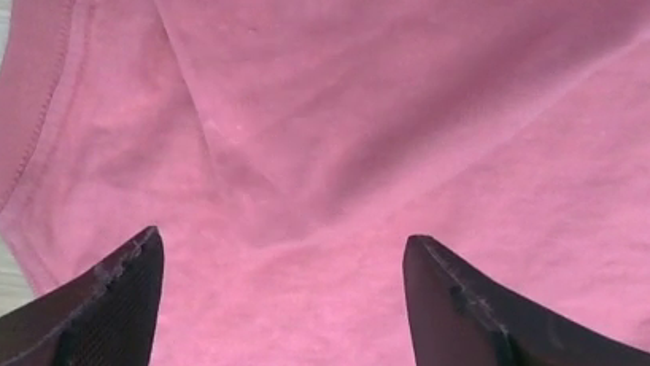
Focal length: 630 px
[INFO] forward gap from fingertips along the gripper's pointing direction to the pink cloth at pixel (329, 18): 9.7 centimetres.
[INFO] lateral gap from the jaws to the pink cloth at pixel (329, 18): Right: 1.4 centimetres.
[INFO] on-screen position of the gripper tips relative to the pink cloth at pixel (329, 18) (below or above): Below.
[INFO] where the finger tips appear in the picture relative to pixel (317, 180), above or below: Below.
